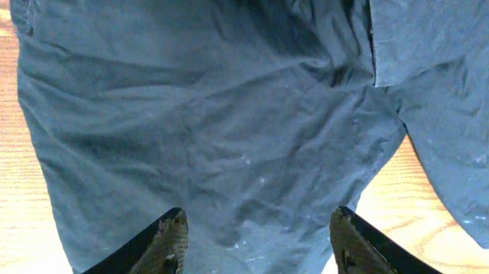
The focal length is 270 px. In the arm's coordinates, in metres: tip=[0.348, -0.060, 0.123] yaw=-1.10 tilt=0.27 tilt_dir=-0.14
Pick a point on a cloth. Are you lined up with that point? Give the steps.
Cloth: pixel (207, 109)
Where the gripper would land: (234, 129)
Error right in the picture ≈ -0.021 m
Error up in the picture ≈ 0.018 m
Picture right, in the arm's axes = (cos(yaw), sin(yaw)) = (cos(-1.10), sin(-1.10)) = (0.454, -0.891)
Picture up, in the arm's axes = (-sin(yaw), cos(yaw)) = (0.891, 0.454)
Move = error right * picture right + error up * picture up = -0.021 * (0.454, -0.891) + 0.018 * (0.891, 0.454) = (0.007, 0.027) m
Target = tip + move = (0.348, -0.060) + (0.007, 0.027) = (0.355, -0.033) m
Length of the move = sqrt(0.007^2 + 0.027^2) = 0.028 m
Lined up (within 0.02 m)? 0.028 >= 0.02, so no
